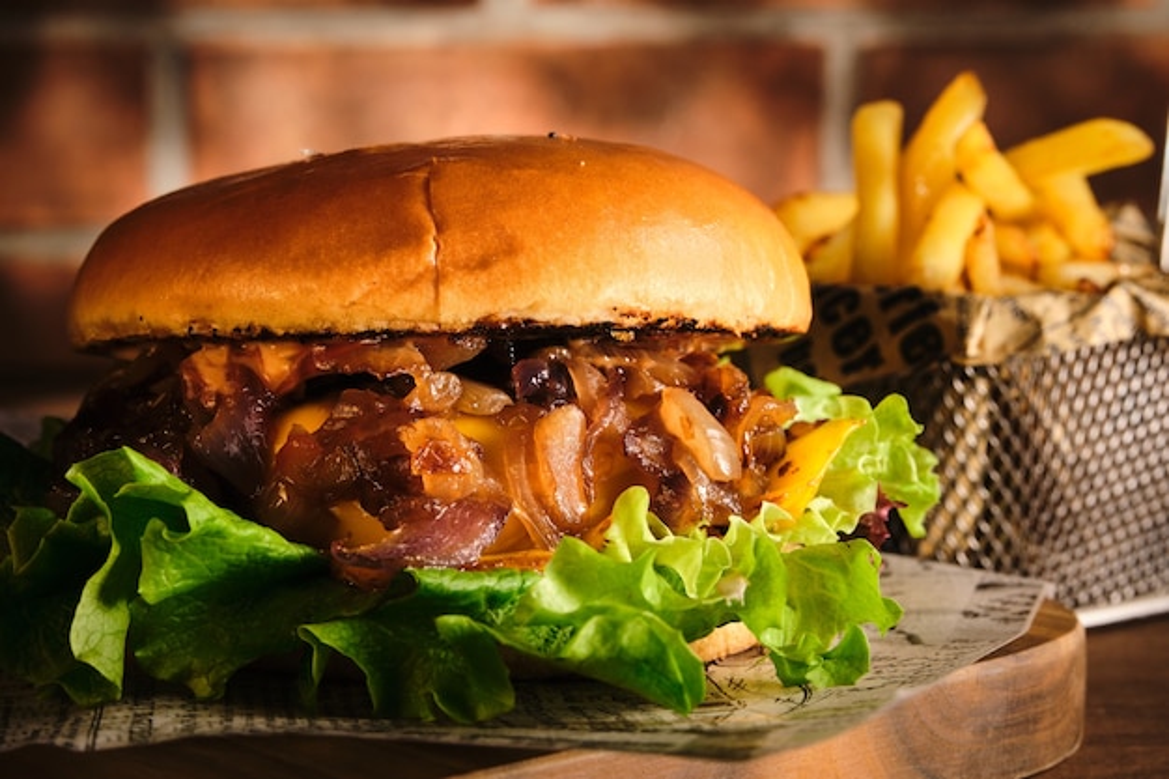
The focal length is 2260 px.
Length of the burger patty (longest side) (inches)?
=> 4.4 in
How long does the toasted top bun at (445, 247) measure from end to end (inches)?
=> 4.2 in
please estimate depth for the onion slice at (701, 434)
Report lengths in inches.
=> 13.9 in
